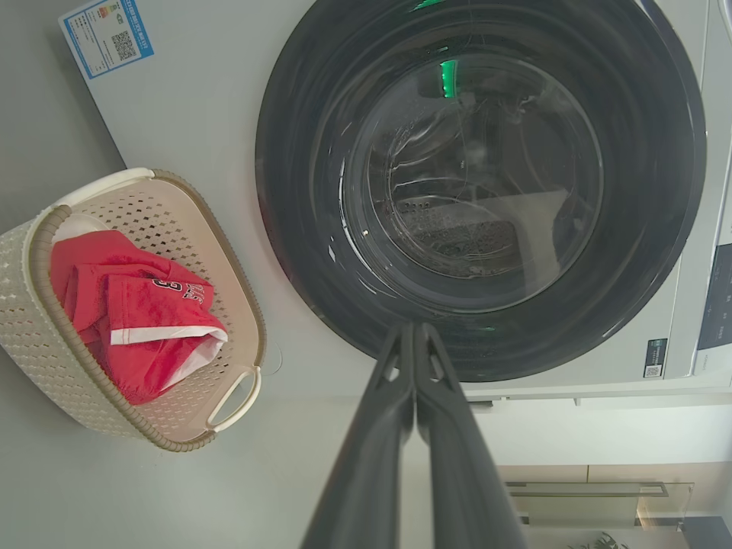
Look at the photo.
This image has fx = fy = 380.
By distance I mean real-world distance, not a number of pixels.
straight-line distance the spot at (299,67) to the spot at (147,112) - 0.18 meters
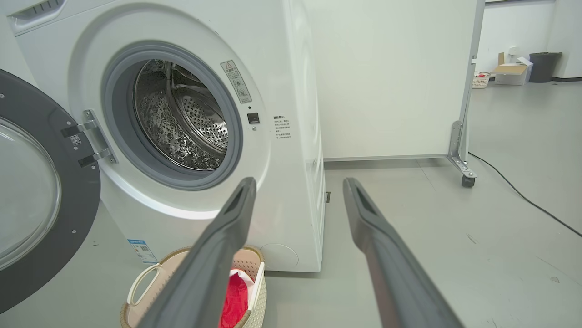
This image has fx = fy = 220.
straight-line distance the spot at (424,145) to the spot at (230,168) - 0.90 meters
